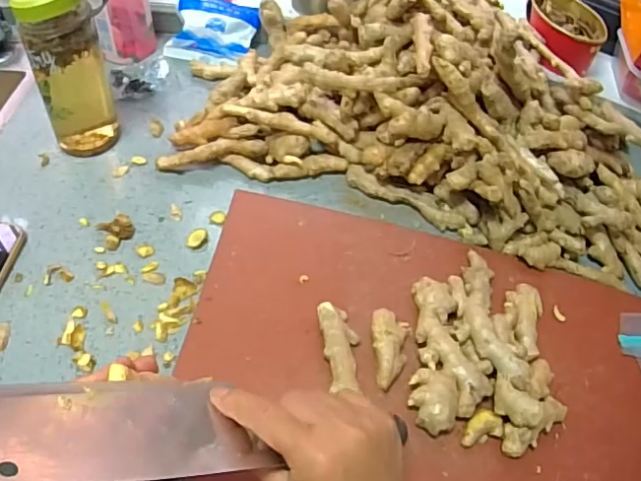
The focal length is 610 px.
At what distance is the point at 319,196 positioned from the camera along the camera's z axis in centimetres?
64.8

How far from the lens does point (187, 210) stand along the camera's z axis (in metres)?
0.609

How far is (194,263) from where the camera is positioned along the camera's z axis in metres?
0.574

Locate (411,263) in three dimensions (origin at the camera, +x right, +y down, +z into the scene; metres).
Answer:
(0.090, 0.020, 0.587)

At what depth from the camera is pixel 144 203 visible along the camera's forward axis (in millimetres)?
613

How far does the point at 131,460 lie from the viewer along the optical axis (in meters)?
0.295

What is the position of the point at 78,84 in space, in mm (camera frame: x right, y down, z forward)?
(-237, -164, 569)

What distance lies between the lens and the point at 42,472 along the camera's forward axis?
0.849ft

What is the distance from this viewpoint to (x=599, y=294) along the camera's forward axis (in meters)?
0.598

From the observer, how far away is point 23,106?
0.691m

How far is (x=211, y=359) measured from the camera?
0.506m
